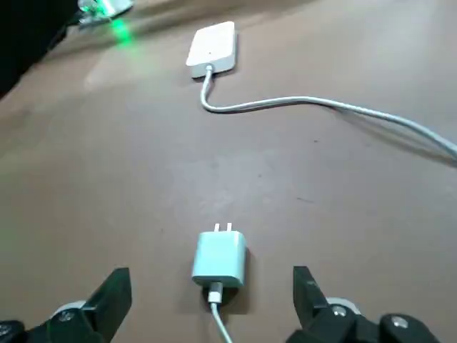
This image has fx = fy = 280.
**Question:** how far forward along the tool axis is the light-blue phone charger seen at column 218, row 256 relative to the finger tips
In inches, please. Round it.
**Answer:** About 3 in.

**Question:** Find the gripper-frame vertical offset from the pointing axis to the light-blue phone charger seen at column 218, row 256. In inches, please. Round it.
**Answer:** 1 in down.

